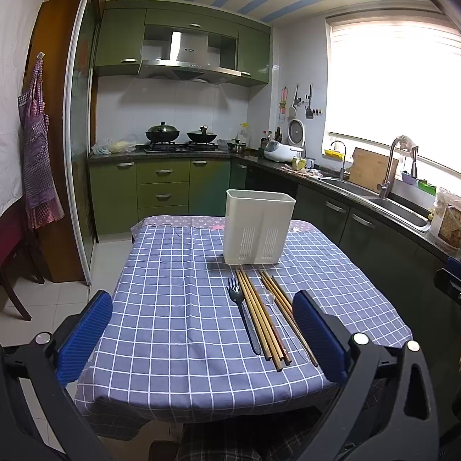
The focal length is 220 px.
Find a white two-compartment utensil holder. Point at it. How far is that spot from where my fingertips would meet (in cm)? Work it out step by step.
Where the fingertips would meet: pixel (200, 289), depth ≈ 13.1 cm
White two-compartment utensil holder: pixel (257, 218), depth ≈ 43.7 cm
Ahead = object depth - fingertip depth = 43.7 - 13.1 = 30.6 cm
Right of the fingertips ≈ 11.6 cm
Down from the fingertips ≈ -6.3 cm
Straight-line distance = sqrt(ahead^2 + right^2 + down^2) = sqrt(30.6^2 + 11.6^2 + (-6.3)^2) = 33.3 cm
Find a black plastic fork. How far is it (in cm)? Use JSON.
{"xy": [235, 295], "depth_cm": 39.4}
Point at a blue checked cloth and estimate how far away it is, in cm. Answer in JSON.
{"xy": [172, 356], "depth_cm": 27.1}
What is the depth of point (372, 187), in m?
1.114
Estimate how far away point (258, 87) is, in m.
2.038
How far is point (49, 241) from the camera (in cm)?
120.4
